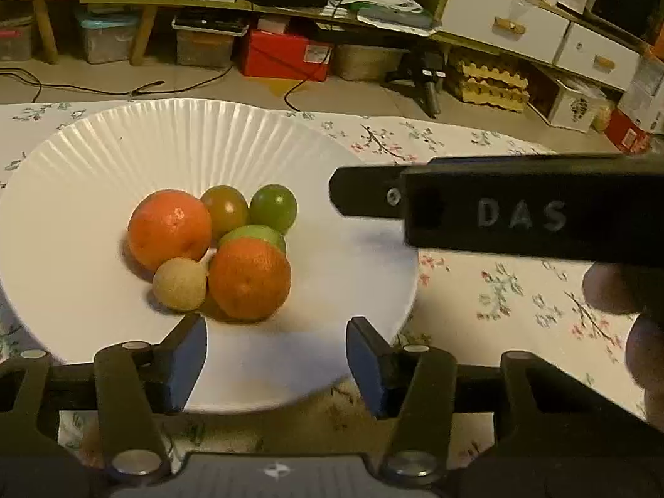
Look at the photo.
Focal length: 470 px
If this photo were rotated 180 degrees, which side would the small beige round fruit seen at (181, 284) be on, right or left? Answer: Right.
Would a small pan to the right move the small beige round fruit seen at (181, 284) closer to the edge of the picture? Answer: Yes.
